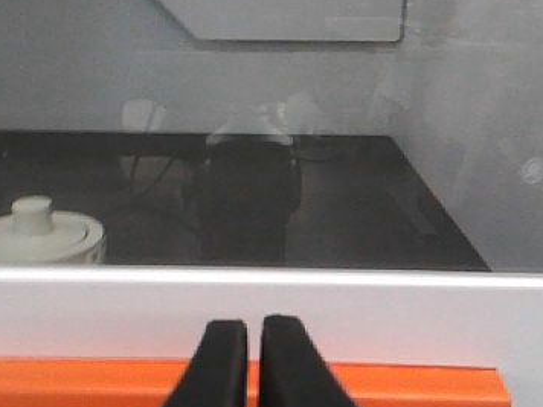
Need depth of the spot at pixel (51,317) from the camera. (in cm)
roughly 30.3 centimeters

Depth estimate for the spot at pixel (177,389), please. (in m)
roughly 0.096 meters

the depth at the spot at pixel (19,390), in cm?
roughly 29.1 centimeters

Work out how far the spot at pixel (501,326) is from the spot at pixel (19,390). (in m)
roughly 0.192 meters

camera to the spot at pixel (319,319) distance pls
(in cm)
roughly 30.7 centimeters

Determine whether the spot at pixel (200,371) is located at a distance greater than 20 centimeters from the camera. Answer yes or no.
no

